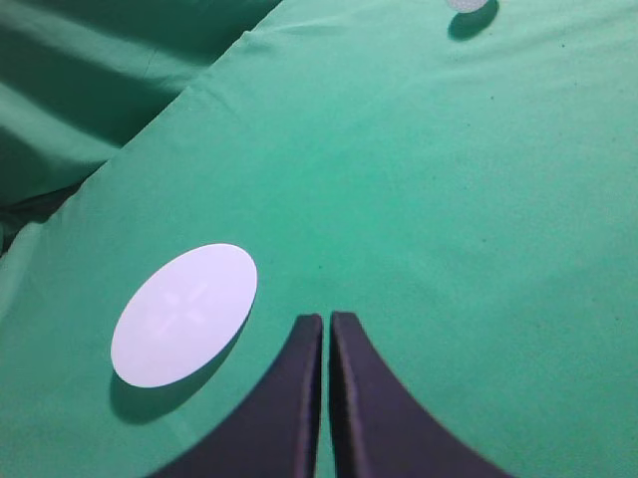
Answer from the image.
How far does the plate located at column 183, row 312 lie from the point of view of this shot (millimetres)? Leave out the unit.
349
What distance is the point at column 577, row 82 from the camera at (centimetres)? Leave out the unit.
28.7
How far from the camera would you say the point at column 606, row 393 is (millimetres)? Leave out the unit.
182
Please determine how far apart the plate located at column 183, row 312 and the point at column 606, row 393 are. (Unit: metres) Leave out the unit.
0.262
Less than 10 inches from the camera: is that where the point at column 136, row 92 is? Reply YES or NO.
NO
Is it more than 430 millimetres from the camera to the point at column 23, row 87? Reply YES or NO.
YES
